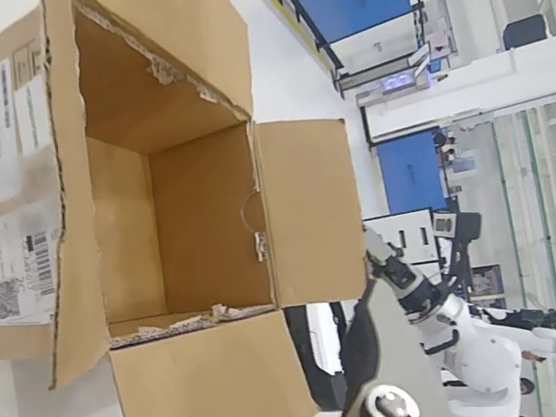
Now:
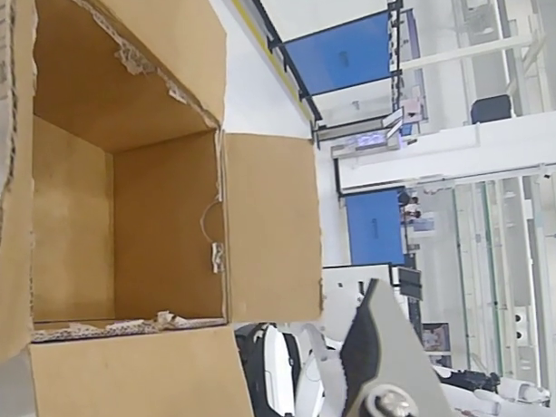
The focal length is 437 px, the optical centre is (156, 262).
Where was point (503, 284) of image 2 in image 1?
[555, 216]
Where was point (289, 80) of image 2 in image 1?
[304, 30]
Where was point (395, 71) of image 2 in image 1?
[416, 4]
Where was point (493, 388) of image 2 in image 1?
[553, 325]
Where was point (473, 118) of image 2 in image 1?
[506, 44]
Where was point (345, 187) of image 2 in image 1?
[375, 135]
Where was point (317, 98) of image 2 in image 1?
[336, 45]
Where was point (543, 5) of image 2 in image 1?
out of view
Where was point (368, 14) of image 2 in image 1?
out of view
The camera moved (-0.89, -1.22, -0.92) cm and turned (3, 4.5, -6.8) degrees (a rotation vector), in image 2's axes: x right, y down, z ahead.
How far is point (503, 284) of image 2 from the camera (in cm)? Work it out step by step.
In image 1: (555, 216)
Lens distortion: too large to triangulate
Depth by eye ≈ 584.9 cm
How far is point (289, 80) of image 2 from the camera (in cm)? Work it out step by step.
In image 1: (304, 30)
Lens distortion: small
Corrected for the turn = (304, 30) rotated by (-3, -4.5, 6.8) degrees = (287, 80)
Shift in x = 287 − 289 = -2 px, too small to triangulate
Depth by eye ≈ 431.6 cm
